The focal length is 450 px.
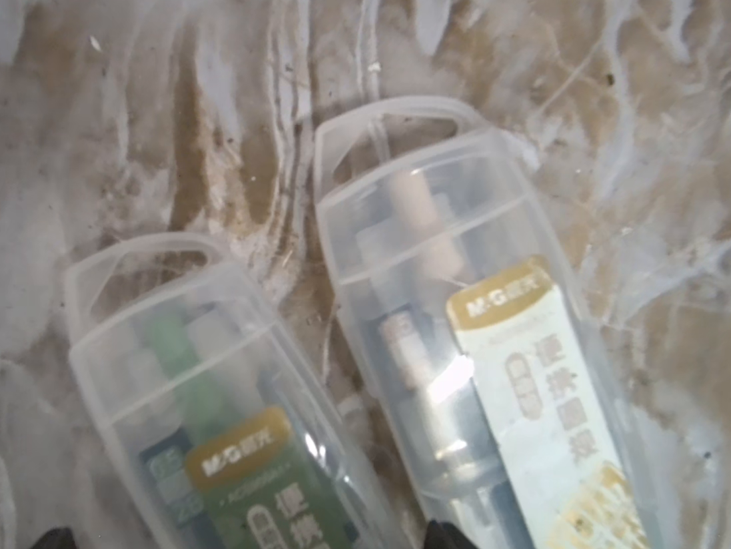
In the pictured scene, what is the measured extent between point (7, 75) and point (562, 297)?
123mm

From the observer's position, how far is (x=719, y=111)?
12.7 cm

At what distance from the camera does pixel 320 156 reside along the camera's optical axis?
0.102 metres

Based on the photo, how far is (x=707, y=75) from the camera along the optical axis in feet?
0.414

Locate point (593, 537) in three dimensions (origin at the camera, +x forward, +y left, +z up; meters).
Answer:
(0.103, -0.044, -0.050)

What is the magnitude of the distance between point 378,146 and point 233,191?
0.034 metres

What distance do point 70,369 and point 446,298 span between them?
0.083m

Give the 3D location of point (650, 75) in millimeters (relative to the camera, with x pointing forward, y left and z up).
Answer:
(123, -61, 41)

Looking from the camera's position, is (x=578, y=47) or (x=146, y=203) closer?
(x=146, y=203)

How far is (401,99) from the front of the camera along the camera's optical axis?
0.107 metres

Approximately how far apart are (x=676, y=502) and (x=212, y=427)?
0.115m

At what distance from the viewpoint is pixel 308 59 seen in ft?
0.331

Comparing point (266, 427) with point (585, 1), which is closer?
point (266, 427)

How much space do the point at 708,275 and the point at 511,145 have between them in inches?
2.20

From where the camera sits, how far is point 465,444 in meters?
0.097

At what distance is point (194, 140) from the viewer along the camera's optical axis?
9.5 cm

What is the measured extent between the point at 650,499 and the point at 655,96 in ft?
0.292

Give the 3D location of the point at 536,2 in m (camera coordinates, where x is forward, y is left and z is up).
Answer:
(0.115, -0.035, 0.056)

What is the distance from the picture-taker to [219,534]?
85 millimetres

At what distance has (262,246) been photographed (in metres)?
0.099
